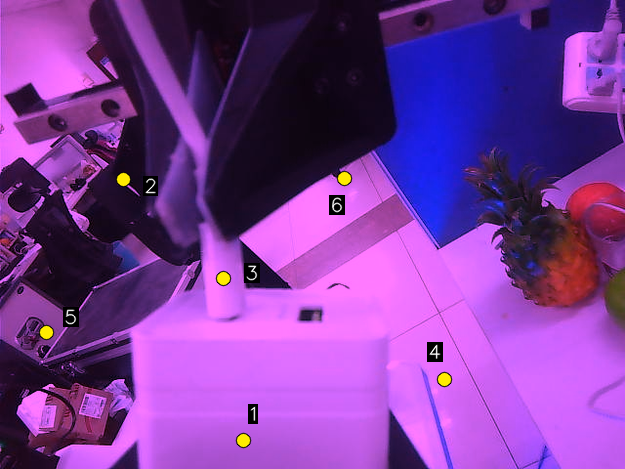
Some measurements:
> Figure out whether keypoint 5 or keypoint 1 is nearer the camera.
Keypoint 1
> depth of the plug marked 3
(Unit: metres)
About 0.08 m
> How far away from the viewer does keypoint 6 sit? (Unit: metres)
About 2.87 m
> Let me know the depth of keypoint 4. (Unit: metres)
About 1.45 m
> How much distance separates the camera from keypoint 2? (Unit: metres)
About 0.42 m
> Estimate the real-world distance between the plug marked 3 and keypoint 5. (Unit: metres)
About 3.03 m
